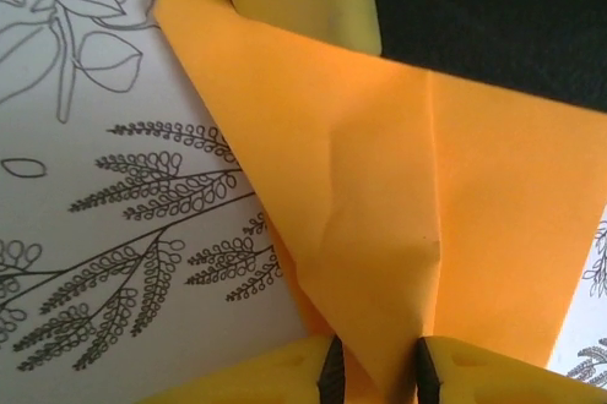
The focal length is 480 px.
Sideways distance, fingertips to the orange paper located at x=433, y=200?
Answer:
right 0.4 inches
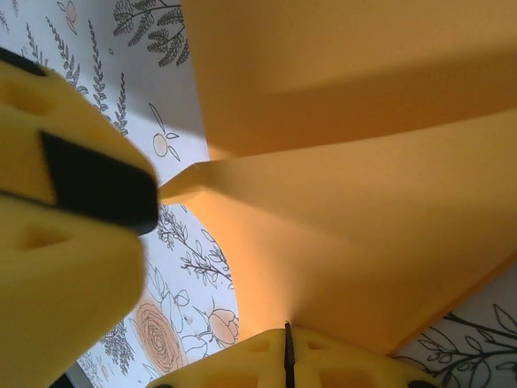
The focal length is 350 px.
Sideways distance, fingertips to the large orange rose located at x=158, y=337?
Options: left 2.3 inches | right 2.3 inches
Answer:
left 2.3 inches
